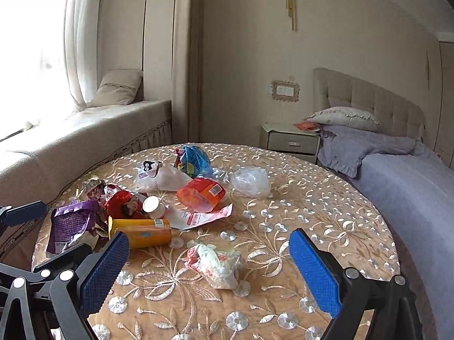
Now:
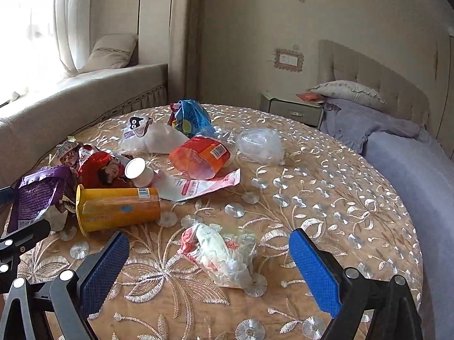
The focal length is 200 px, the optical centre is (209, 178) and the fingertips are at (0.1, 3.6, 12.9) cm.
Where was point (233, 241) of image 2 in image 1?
[223, 255]
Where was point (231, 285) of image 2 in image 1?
[222, 286]
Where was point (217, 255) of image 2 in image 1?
[211, 264]
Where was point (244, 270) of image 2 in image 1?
[230, 273]
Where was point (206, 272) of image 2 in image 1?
[205, 278]
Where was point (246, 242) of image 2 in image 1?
[233, 256]
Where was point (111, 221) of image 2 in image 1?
[134, 243]
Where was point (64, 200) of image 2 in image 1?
[96, 227]
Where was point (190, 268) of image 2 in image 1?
[194, 277]
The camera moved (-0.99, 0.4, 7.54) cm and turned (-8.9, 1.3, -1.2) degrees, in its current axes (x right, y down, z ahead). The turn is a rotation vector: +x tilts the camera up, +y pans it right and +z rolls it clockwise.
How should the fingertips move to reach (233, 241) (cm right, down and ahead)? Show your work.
In image 1: (223, 255)
Lens distortion: too large to triangulate
Depth ~ 15.6 cm
Right of the camera ~ 2.0 cm
Down from the camera ~ 5.1 cm
From the fingertips = (right, down, depth) - fingertips = (2.0, 5.1, 15.6) - (0.1, 3.6, 12.9) = (1.9, 1.5, 2.7) cm
If I closed now, would that point be between the fingertips? no
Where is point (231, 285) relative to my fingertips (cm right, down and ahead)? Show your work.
In image 1: (222, 286)
Lens distortion: too large to triangulate
Depth ~ 14.1 cm
Right of the camera ~ 1.7 cm
Down from the camera ~ 8.5 cm
From the fingertips = (right, down, depth) - fingertips = (1.7, 8.5, 14.1) - (0.1, 3.6, 12.9) = (1.6, 4.9, 1.2) cm
If I closed now, would that point be between the fingertips? no
